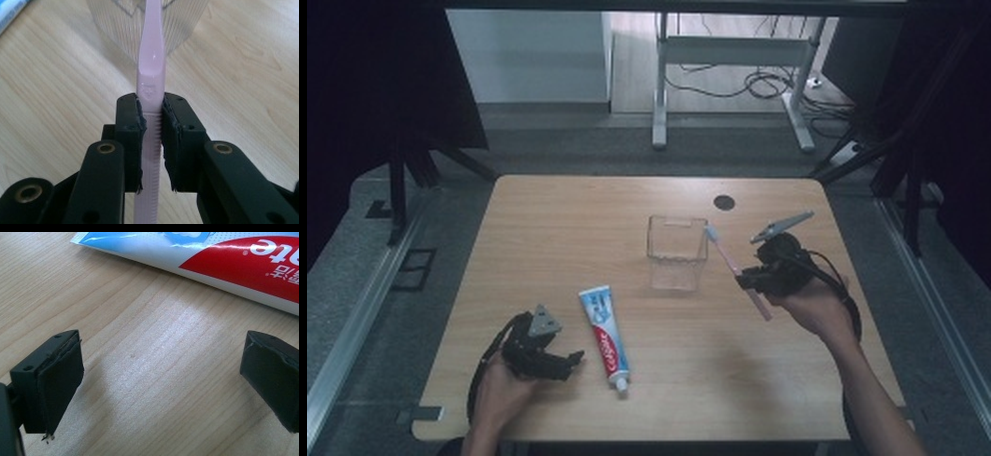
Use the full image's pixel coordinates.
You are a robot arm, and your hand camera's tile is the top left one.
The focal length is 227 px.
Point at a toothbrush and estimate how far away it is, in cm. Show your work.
Position in the image: (151, 52)
Edge pixels: (138, 98), (163, 99)
Span in the image = √((163 - 138)² + (99 - 98)²) = 25 px
True span ≈ 1.1 cm
Distance from the camera = focal length × true span / span in the image = 227 × 1.1 / 25 = 10.0 cm
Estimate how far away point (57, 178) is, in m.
0.23
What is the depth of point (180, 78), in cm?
25.3
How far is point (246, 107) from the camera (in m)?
0.24
